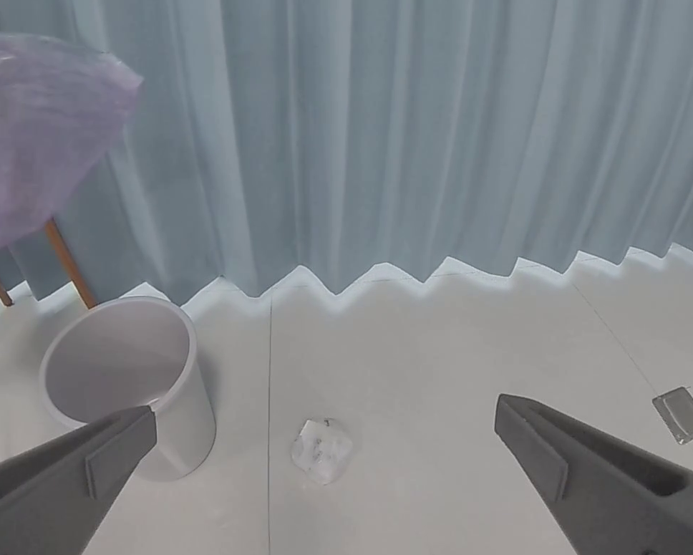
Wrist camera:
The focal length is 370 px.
From the lens, the spot at pixel <192, 191> is about 690 millimeters away.
The spot at pixel <517, 353> sits 720 millimeters from the camera.
The spot at pixel <613, 230> lies at roughly 826 millimeters from the camera.
Of the pair the spot at pixel <605, 180> and the spot at pixel <458, 98>, the one farther out is the spot at pixel <605, 180>.
The spot at pixel <401, 262> has a depth from the camera of 863 millimeters.
In this image, the depth of the spot at pixel <498, 112> is roughly 625 millimeters.
The Euclidean distance from the spot at pixel <613, 230> to the spot at pixel <458, 98> measures 581 millimeters.
